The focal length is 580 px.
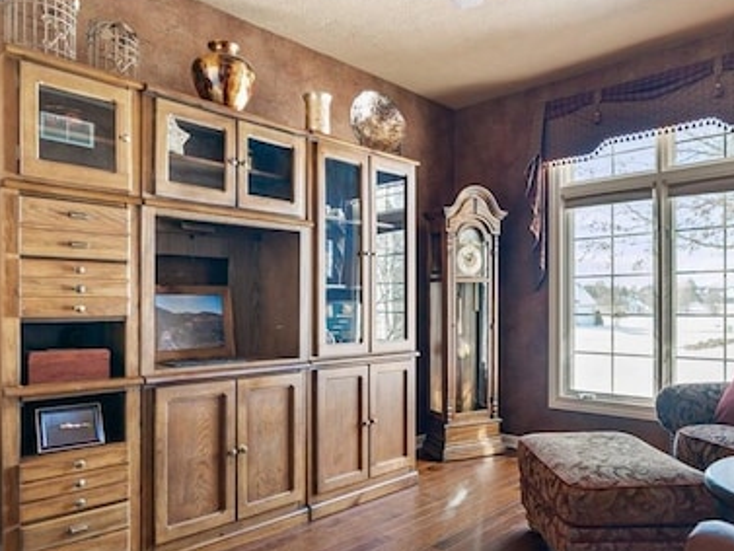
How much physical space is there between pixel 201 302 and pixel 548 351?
2.55m

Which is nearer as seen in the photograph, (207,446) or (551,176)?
(207,446)

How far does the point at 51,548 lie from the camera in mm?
2204

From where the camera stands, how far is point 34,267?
2231 millimetres

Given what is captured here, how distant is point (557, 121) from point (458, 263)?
1.27m

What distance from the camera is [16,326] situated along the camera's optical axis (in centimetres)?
219

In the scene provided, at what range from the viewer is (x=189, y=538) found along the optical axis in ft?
8.50

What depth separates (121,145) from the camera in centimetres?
247

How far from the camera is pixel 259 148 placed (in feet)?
9.95

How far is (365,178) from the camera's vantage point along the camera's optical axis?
3.48m

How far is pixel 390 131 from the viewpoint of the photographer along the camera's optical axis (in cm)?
374

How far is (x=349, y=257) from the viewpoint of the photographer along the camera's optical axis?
11.3 feet

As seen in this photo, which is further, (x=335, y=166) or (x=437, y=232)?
(x=437, y=232)

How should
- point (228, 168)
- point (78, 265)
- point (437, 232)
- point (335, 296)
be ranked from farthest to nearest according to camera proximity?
point (437, 232)
point (335, 296)
point (228, 168)
point (78, 265)

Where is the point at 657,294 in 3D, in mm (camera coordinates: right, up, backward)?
(1980, -133, -3766)

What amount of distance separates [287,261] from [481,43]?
75.9 inches

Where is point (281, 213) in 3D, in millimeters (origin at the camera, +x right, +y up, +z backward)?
(-431, 319, -3032)

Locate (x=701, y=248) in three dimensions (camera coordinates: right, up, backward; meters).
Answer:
(2.19, 0.18, -3.59)

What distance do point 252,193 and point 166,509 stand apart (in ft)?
4.92

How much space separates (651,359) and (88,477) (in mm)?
3378

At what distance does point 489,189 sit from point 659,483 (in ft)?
9.79

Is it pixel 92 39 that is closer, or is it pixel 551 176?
pixel 92 39

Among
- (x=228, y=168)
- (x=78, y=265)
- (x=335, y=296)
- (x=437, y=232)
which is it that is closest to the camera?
(x=78, y=265)
